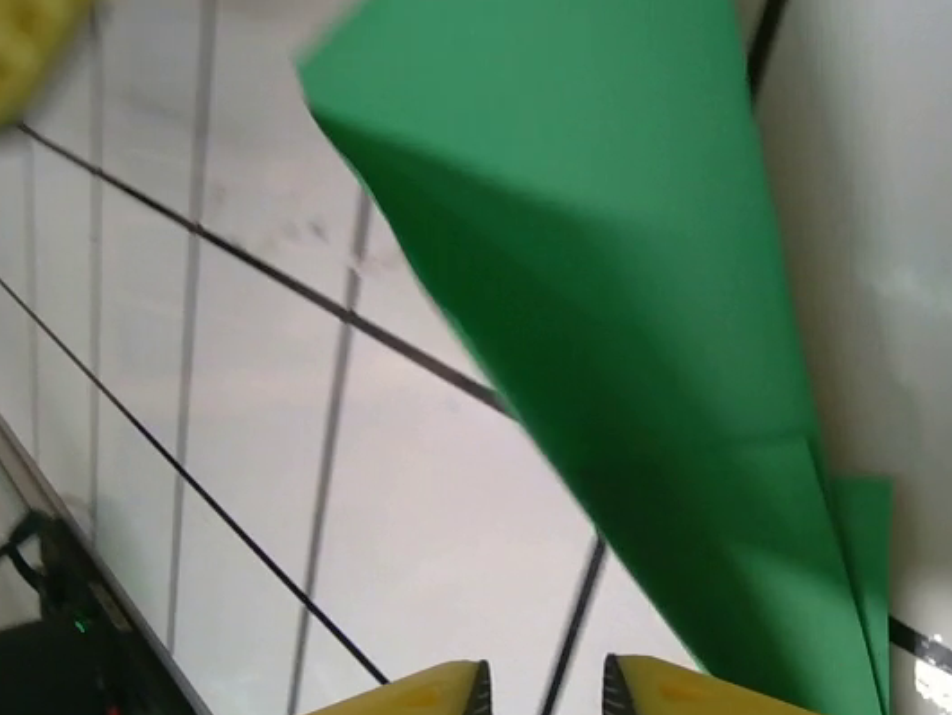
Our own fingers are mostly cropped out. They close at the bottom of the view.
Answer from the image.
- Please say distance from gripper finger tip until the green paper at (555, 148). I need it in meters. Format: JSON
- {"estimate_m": 0.102}
